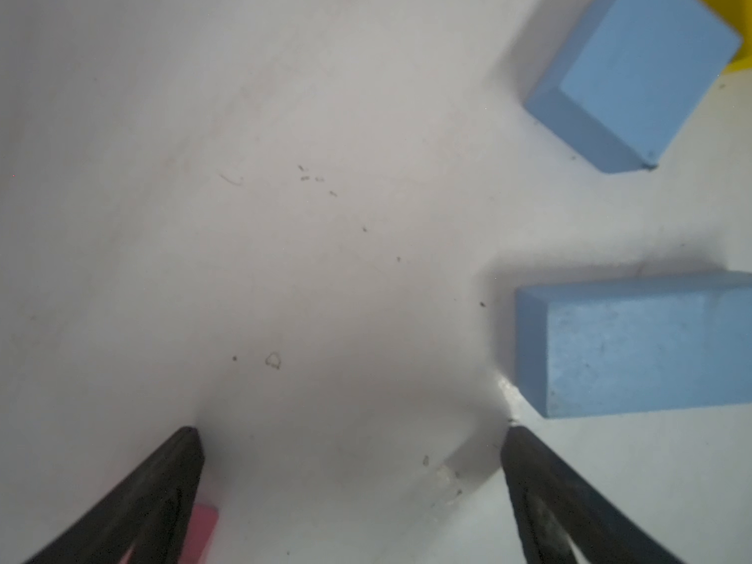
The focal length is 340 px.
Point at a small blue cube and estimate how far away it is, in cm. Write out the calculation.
Pixel: (648, 49)
Opposite edges: (573, 29), (690, 112)
Apparent size = √((690 - 573)² + (112 - 29)²) = 143 px
Real size ≈ 3.1 cm
Depth = focal length × real size / apparent size = 340 × 3.1 / 143 = 7.4 cm
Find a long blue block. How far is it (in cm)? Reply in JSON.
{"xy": [662, 343], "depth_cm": 7.9}
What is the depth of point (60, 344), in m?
0.093
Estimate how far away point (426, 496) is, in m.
0.099
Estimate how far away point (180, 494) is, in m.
0.085
